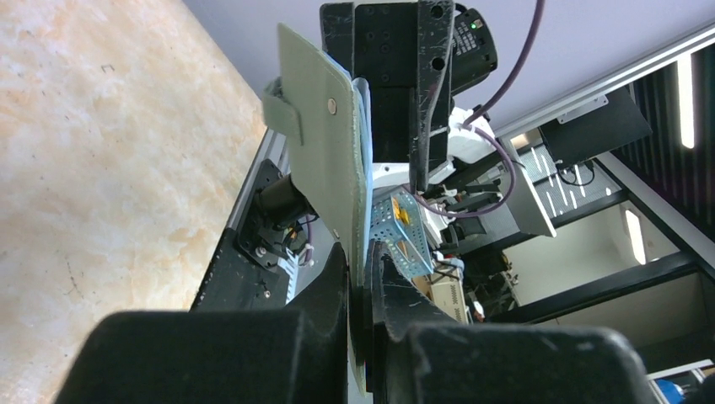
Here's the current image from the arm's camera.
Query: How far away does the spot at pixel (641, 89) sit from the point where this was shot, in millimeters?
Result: Its depth is about 3669 millimeters.
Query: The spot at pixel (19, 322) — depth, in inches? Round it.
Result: The camera is 9 inches from the spot at pixel (19, 322).
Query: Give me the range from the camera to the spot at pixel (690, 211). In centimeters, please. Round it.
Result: 365 centimeters, roughly.
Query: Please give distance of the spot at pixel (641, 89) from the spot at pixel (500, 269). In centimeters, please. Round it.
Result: 270 centimeters
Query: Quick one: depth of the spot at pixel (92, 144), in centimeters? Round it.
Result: It's roughly 32 centimeters from the lens.
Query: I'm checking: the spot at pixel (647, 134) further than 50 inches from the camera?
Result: No.
